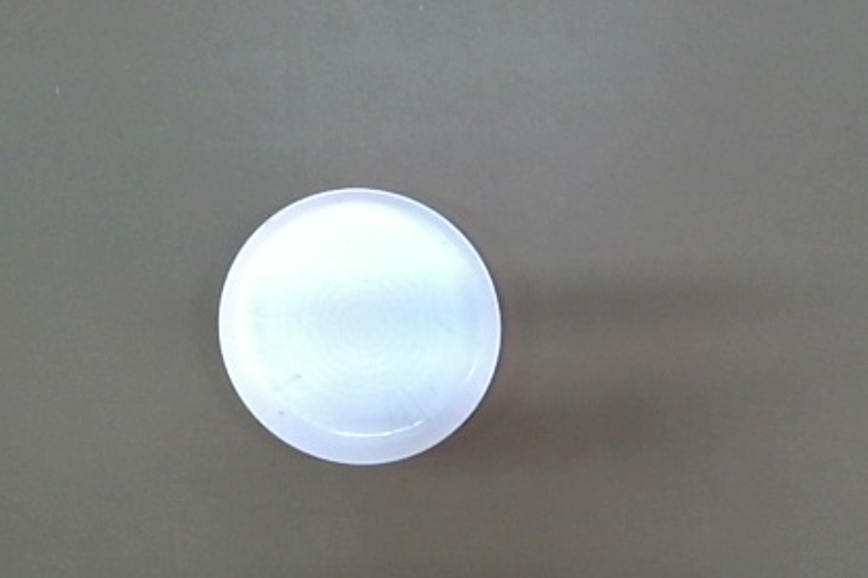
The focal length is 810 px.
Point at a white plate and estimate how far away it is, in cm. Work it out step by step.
Pixel: (359, 320)
Edges: (260, 227), (458, 425)
Size in pixels = sqrt((458 - 260)^2 + (425 - 227)^2) = 280 px
True size: about 18.4 cm
Distance from the camera = focal length * true size / size in pixels = 810 * 18.4 / 280 = 53.2 cm
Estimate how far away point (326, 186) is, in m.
0.533
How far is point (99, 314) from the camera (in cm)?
54.6
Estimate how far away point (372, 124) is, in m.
0.527
